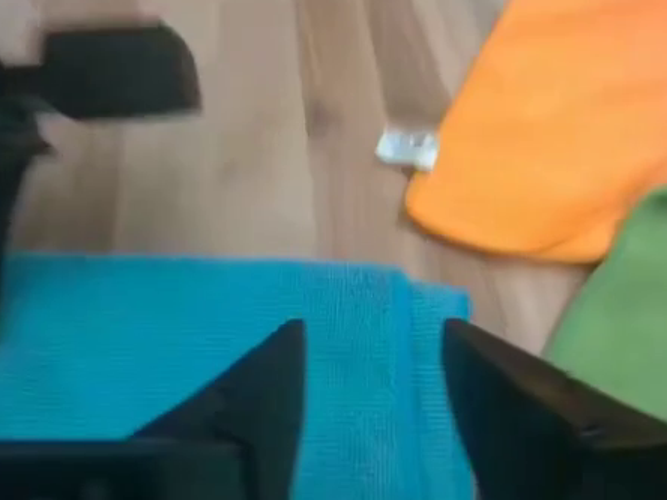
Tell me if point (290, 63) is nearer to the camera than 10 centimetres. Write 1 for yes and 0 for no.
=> 0
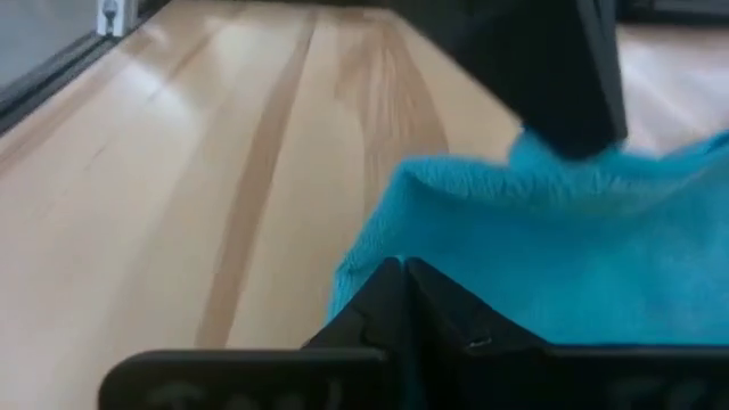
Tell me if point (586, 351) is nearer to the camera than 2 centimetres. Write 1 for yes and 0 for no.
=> 0
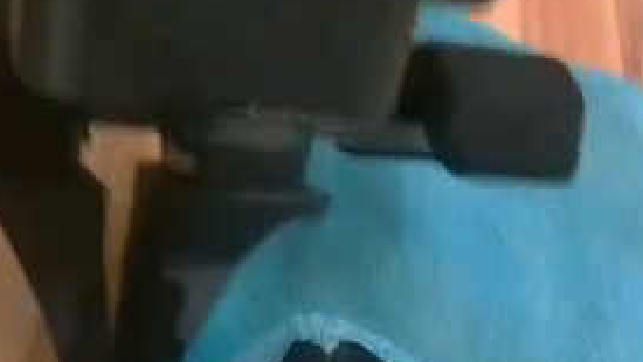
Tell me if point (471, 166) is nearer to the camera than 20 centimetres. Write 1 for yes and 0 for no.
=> 1
